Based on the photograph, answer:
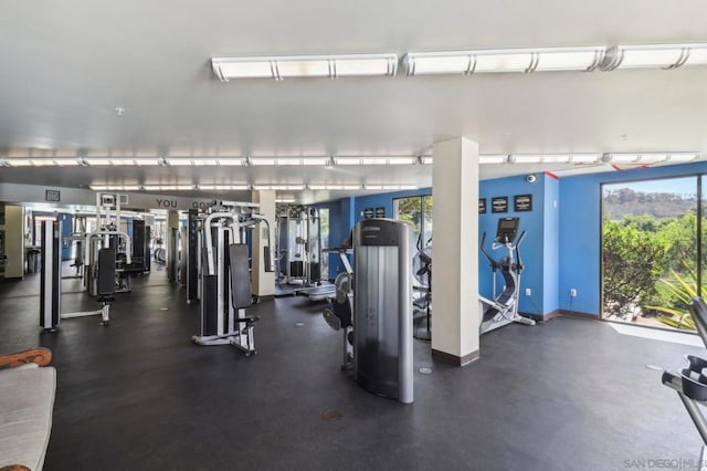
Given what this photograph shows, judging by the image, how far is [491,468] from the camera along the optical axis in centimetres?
204

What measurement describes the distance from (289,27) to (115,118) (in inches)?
93.5

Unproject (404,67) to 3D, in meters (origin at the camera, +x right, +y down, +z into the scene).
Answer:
(0.33, -1.07, 2.12)

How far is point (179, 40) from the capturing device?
1.87m

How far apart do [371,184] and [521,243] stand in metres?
3.14

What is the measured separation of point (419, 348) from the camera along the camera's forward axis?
422cm

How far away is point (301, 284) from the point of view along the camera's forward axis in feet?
30.5

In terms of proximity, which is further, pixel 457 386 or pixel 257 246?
pixel 257 246

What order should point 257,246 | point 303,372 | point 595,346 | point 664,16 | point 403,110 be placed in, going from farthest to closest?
point 257,246 > point 595,346 > point 303,372 > point 403,110 > point 664,16

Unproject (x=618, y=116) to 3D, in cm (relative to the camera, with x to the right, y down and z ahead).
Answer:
(238, -107, 300)

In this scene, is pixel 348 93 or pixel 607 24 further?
pixel 348 93

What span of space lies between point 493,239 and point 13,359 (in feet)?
21.5

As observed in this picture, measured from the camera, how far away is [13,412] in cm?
166

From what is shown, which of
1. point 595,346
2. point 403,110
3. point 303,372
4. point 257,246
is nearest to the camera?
point 403,110

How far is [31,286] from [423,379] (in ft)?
35.5

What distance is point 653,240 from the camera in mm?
5227

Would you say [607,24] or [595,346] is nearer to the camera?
[607,24]

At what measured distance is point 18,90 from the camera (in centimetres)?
253

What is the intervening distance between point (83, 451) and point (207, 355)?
5.97ft

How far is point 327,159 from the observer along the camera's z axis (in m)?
4.59

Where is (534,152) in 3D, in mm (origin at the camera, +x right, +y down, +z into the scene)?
(2290, -1057, 4219)

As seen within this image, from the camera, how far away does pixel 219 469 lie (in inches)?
79.7

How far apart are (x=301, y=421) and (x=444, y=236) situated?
2347 mm
